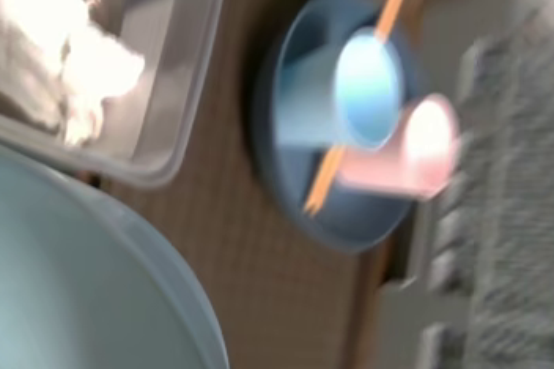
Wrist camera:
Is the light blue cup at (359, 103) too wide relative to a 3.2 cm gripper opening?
yes
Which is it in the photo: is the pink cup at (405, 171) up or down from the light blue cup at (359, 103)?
down
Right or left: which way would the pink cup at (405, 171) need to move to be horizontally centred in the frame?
left
